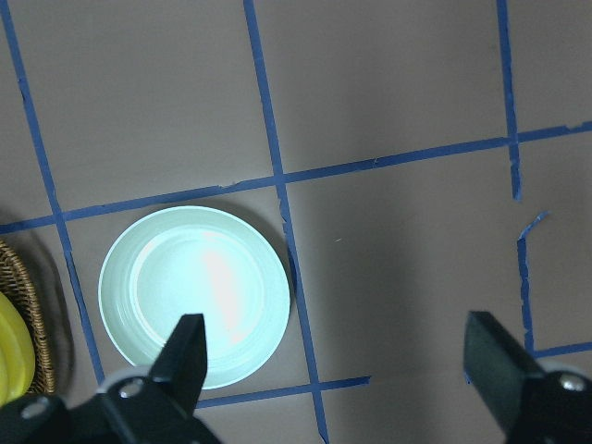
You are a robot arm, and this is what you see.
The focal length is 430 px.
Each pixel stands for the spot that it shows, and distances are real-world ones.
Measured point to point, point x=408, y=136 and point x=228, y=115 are 0.182m apart.
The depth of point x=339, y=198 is 0.448m.
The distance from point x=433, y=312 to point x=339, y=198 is 0.161m.
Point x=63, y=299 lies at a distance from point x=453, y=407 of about 0.452m.
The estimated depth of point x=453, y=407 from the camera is 0.491m.
